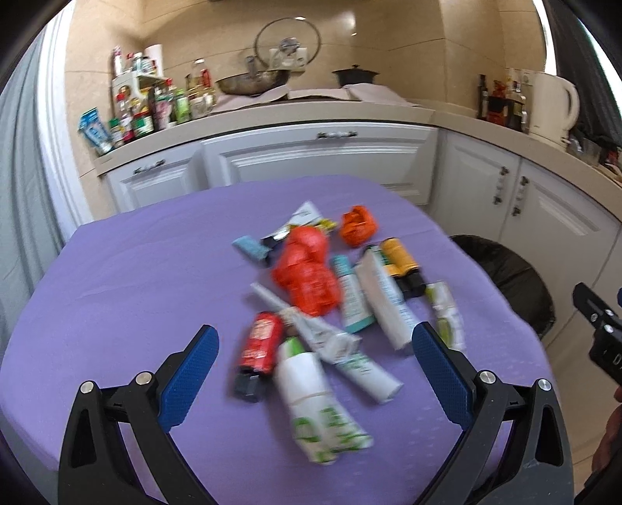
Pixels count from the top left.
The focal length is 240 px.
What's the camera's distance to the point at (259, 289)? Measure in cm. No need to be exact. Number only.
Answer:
21
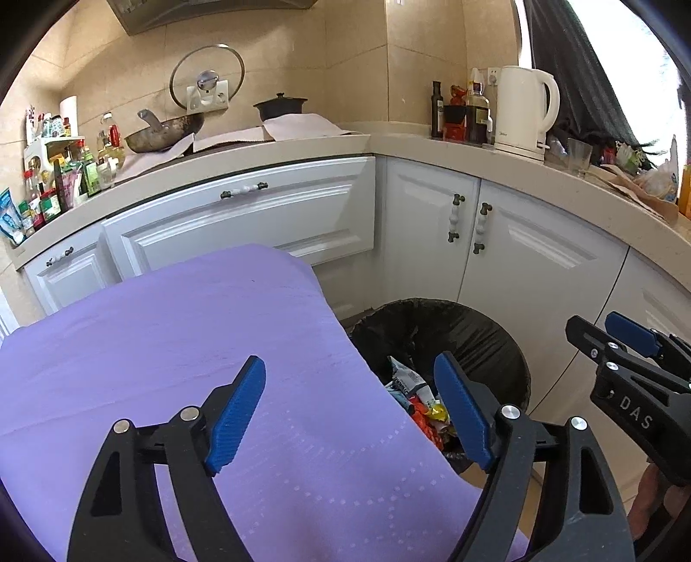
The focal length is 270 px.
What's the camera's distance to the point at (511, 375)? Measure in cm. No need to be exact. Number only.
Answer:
32
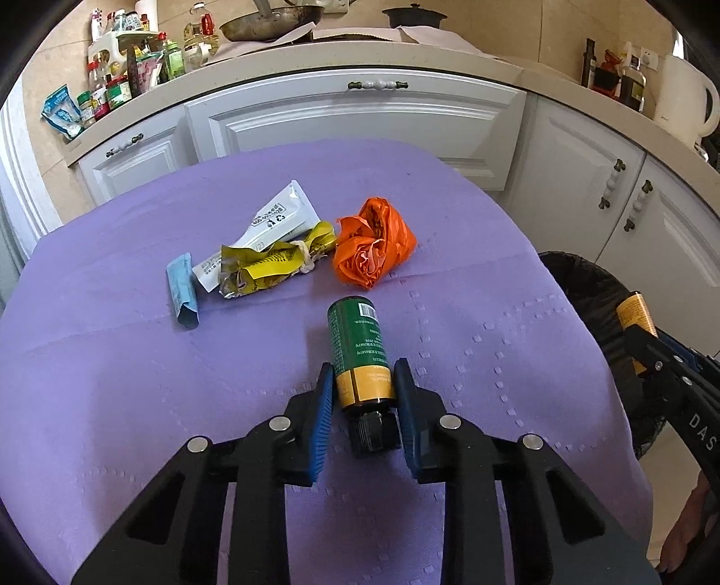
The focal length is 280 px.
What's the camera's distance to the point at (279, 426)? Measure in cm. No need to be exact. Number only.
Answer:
8
